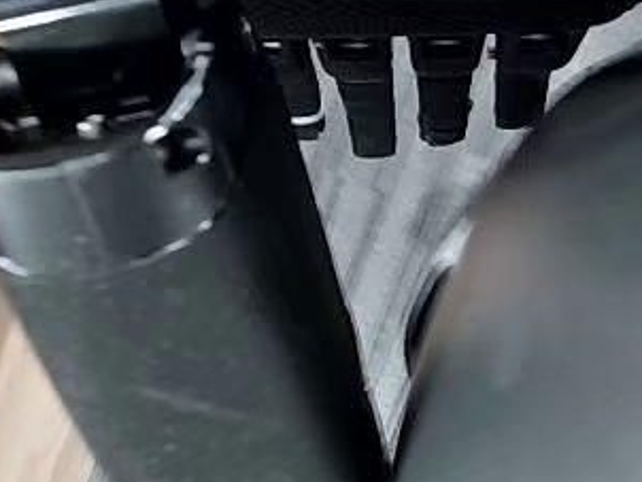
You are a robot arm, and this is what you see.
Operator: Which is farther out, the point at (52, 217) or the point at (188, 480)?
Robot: The point at (188, 480)
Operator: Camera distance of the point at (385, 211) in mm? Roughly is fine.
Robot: 600 mm
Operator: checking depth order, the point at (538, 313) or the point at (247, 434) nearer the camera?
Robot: The point at (247, 434)
